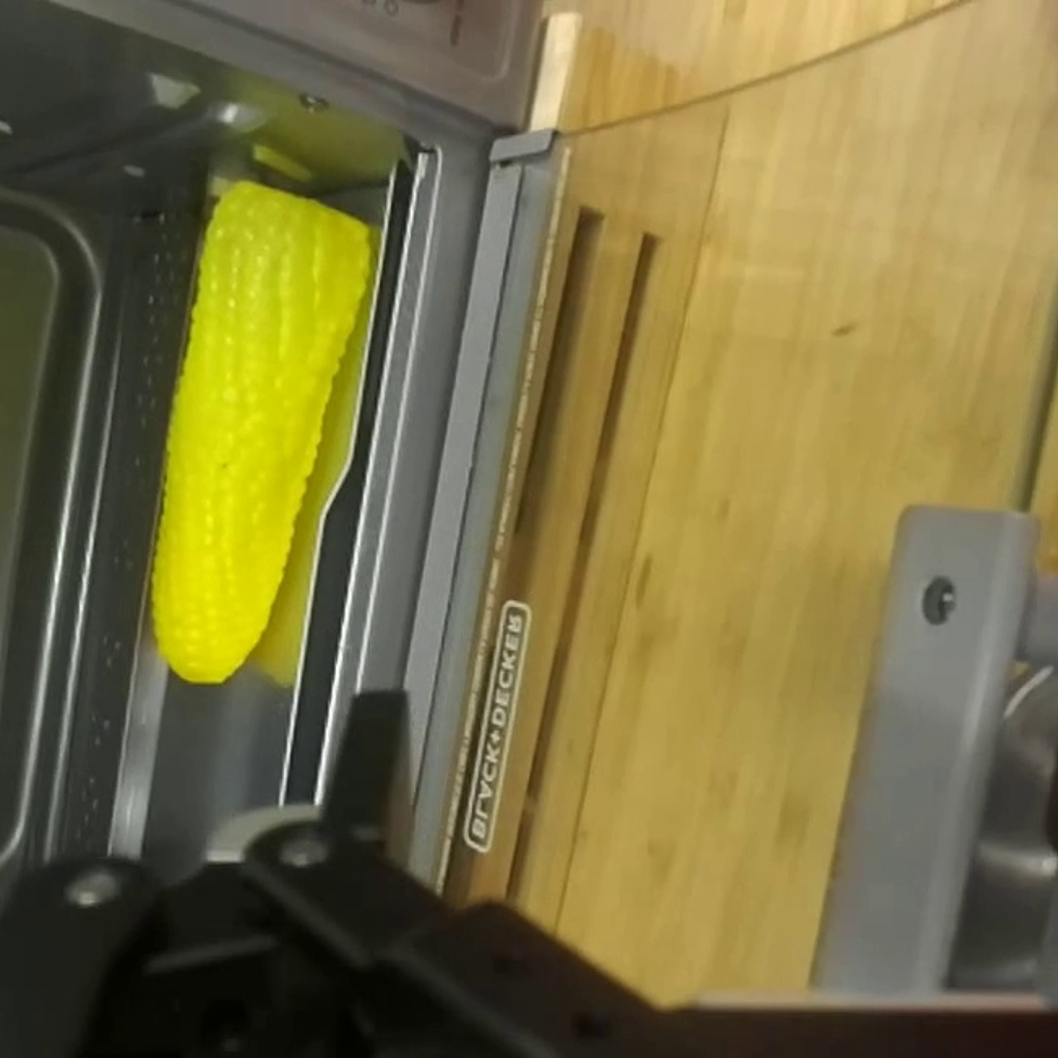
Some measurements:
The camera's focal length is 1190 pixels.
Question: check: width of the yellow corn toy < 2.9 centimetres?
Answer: No

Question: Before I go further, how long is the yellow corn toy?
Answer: 15.7 centimetres

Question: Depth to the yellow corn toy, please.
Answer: 36.0 centimetres

